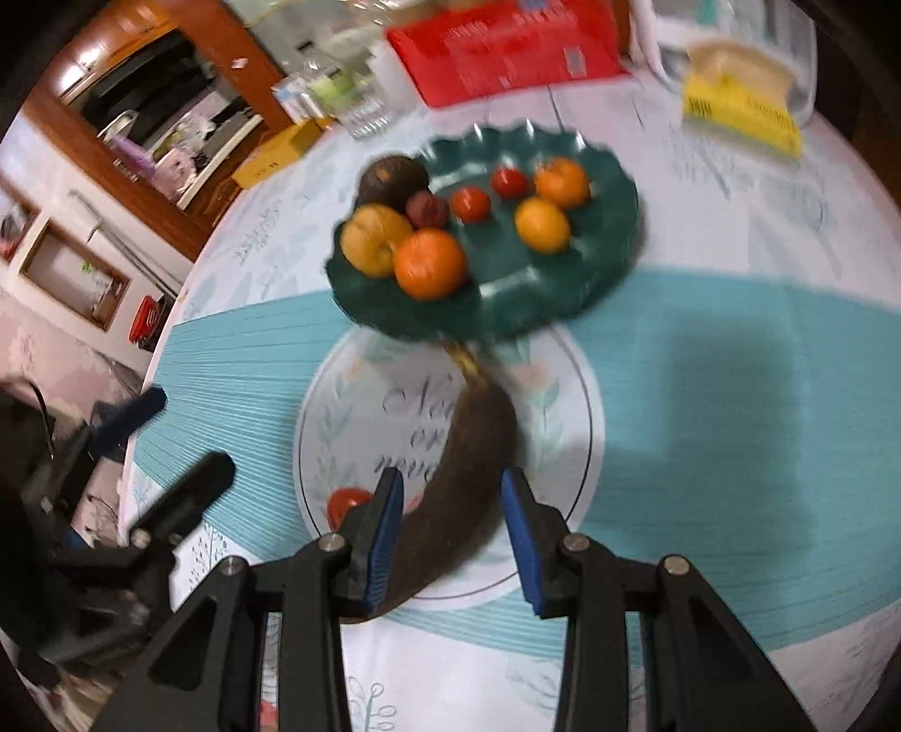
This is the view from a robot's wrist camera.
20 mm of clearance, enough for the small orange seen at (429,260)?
Nope
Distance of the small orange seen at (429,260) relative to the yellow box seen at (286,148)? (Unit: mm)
514
